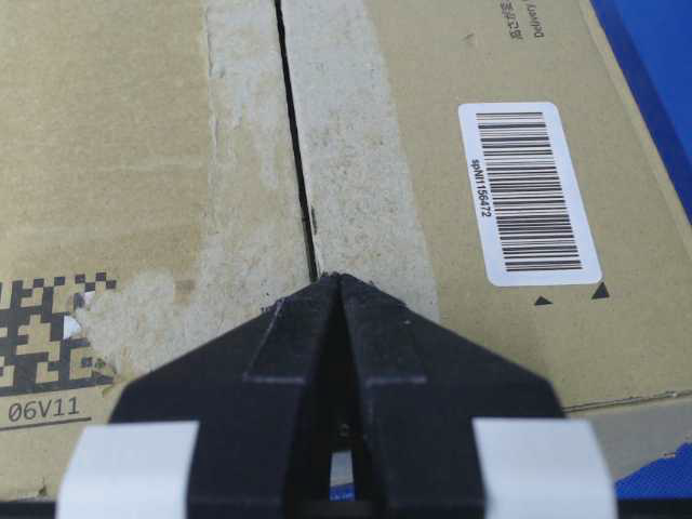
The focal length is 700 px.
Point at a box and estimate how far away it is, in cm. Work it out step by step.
Location: (385, 70)
Edge pixels: (317, 256), (682, 208)
Apparent span = √((682 − 317)² + (256 − 208)²) = 368 px
Actual span ≈ 9.5 cm
Distance = focal length × actual span ÷ apparent span = 700 × 9.5 ÷ 368 = 18.1 cm
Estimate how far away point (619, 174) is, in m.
0.186
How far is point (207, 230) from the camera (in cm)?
17.5
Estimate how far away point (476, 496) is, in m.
0.078
